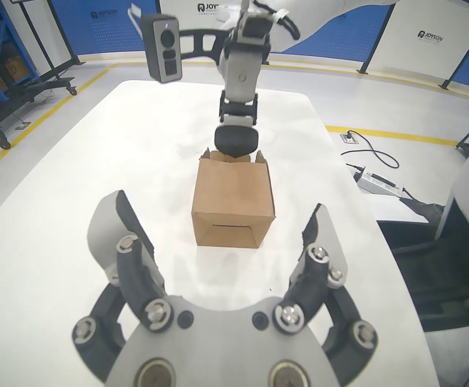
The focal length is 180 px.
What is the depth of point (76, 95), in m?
1.907
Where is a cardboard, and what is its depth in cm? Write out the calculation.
Position in the image: (233, 209)
Opposite edges: (193, 197), (273, 200)
Apparent size = sqrt((273 - 193)^2 + (200 - 197)^2) = 80 px
Actual size: about 8.1 cm
Distance from the camera = focal length * actual size / apparent size = 180 * 8.1 / 80 = 18.2 cm
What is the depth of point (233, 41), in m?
0.168
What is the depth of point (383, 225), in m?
0.534
